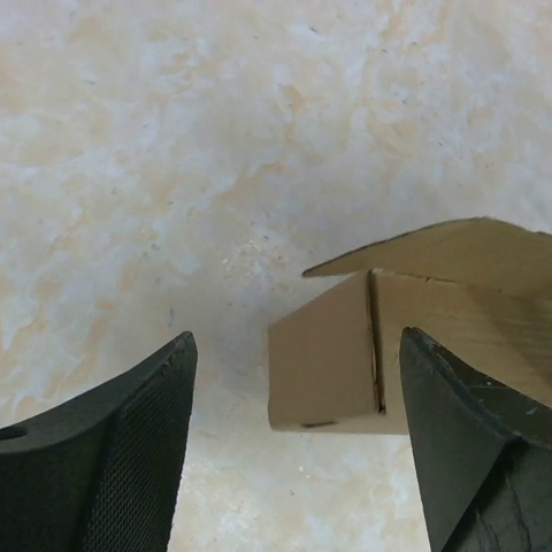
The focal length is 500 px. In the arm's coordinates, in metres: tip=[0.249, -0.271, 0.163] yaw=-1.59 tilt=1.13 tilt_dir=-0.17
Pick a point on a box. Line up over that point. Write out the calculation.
Box: pixel (542, 305)
Spot straight below the gripper: (220, 367)
Gap right in the image ≈ 0.114 m
Gap up in the image ≈ 0.021 m
Image right, in the arm's axes = (cos(yaw), sin(yaw)) = (cos(-1.59), sin(-1.59)) = (-0.019, -1.000)
Image up, in the arm's axes = (-sin(yaw), cos(yaw)) = (1.000, -0.019)
Move = gap right · image right + gap up · image up = 0.114 · (-0.019, -1.000) + 0.021 · (1.000, -0.019) = (0.019, -0.114) m
New position = tip + move = (0.249, -0.271) + (0.019, -0.114) = (0.268, -0.385) m
Length of the move = √(0.019² + (-0.114)²) = 0.116 m
Lined up already (within 0.02 m)? 0.116 ≥ 0.02, so no
